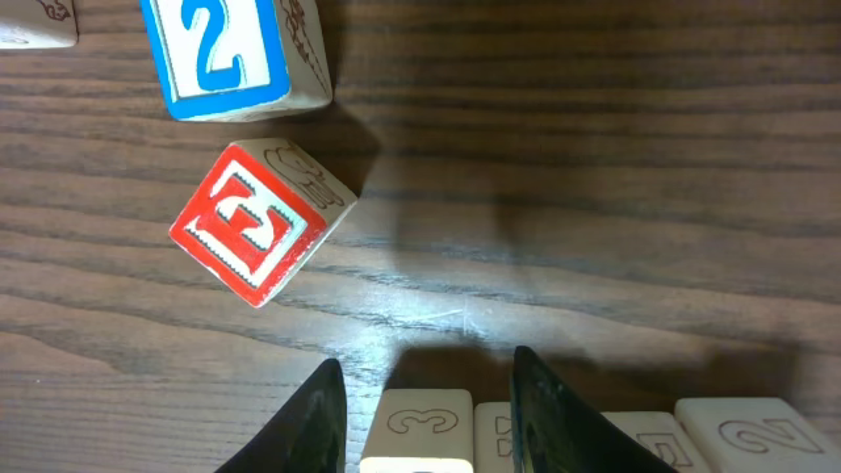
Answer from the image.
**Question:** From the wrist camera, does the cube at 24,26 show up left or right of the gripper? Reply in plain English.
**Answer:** That's left.

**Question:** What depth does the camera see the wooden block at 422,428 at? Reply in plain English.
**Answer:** The depth is 11.9 cm.

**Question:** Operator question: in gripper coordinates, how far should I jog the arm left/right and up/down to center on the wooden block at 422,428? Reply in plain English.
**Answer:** You'd move 0.2 cm to the right and 2.8 cm down.

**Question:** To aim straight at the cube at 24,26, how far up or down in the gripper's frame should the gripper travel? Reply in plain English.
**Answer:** 7.4 cm up in the tool frame.

